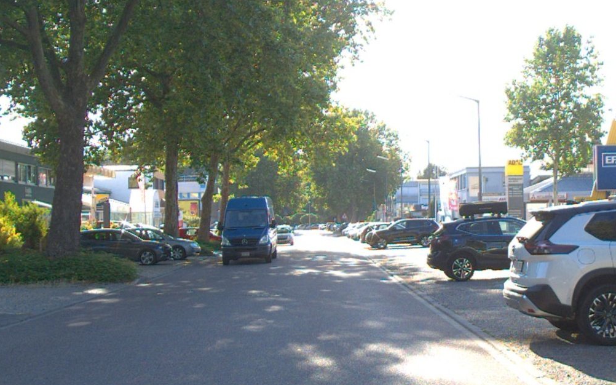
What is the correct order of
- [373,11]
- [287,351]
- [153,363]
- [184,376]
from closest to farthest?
1. [184,376]
2. [153,363]
3. [287,351]
4. [373,11]

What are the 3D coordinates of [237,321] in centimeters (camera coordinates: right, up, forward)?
(-103, -179, 1451)

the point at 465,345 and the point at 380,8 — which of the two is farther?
the point at 380,8

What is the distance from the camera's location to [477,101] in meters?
58.9

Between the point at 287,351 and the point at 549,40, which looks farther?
the point at 549,40

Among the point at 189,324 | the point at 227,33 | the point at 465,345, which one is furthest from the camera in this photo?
the point at 227,33

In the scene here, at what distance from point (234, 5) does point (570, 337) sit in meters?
17.1

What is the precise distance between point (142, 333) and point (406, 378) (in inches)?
198

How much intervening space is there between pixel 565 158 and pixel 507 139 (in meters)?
4.36

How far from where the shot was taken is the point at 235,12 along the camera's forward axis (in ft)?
89.8

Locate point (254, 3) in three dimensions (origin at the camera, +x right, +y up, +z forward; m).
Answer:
(-1.45, 4.95, 27.47)

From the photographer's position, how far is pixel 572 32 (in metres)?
70.7

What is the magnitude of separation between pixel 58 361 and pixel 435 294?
11.6 m

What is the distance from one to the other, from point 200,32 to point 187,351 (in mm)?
18554

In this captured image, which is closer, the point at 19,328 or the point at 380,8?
the point at 19,328

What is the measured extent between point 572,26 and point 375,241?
22.9 m

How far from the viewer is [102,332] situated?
1343cm

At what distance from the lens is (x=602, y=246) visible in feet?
39.3

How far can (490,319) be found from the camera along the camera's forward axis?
14653 mm

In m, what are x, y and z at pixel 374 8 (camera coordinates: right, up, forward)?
(3.32, 8.78, 49.72)

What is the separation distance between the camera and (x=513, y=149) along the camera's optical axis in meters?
70.8

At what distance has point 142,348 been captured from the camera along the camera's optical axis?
446 inches

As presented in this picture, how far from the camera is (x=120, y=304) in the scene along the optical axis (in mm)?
19589
